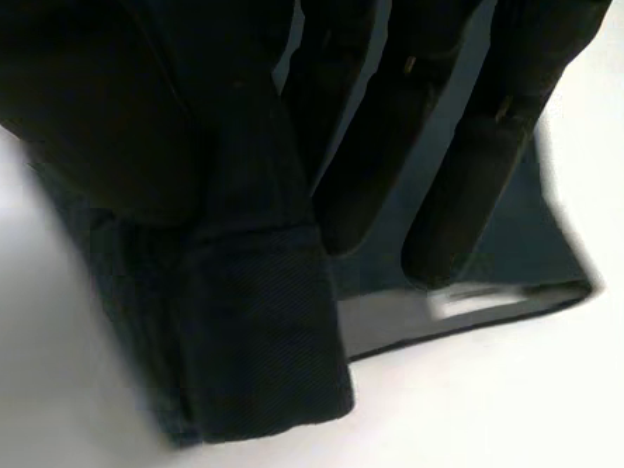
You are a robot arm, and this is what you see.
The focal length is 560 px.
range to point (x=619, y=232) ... 0.44 m
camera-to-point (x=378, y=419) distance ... 0.25 m
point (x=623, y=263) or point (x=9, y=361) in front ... point (x=9, y=361)
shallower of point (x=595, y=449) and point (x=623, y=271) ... point (x=595, y=449)
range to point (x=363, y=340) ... 0.26 m
